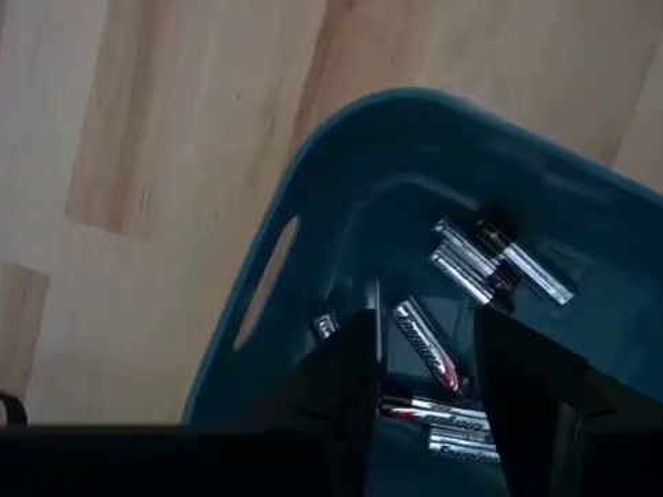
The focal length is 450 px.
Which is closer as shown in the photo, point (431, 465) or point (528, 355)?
point (528, 355)

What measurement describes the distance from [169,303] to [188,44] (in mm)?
116

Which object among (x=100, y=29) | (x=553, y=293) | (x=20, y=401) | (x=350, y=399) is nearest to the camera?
(x=350, y=399)

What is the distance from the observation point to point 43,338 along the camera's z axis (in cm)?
22.8

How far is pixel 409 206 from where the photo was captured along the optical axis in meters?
0.19

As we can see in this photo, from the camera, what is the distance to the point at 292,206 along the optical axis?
13.2cm

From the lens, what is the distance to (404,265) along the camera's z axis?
197 millimetres

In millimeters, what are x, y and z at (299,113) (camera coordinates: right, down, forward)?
(-14, -59, 198)

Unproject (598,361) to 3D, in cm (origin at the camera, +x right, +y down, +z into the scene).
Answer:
(12.0, 5.1, 18.8)

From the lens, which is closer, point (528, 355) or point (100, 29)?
point (528, 355)

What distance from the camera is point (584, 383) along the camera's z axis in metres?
0.06

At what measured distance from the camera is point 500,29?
0.596 ft

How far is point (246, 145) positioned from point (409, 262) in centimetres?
8.9

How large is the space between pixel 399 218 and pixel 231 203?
7.6 cm

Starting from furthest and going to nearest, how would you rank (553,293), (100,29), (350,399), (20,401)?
(20,401)
(100,29)
(553,293)
(350,399)

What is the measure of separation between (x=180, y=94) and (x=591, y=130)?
0.18 metres

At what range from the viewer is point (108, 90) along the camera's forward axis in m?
0.21

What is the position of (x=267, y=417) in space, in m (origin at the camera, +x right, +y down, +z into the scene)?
(-0.008, 0.022, 0.060)

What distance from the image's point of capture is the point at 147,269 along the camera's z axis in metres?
0.22

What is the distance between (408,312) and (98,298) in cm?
14.6

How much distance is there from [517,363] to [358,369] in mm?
28

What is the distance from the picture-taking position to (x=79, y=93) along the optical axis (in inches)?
8.29

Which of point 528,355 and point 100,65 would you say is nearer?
point 528,355
